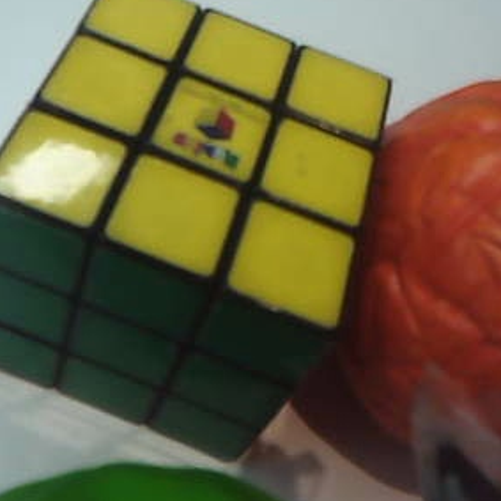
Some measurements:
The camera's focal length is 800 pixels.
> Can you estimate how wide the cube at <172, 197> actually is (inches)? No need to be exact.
2 in
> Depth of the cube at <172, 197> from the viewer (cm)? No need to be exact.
12 cm
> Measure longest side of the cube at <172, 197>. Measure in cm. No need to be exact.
8 cm
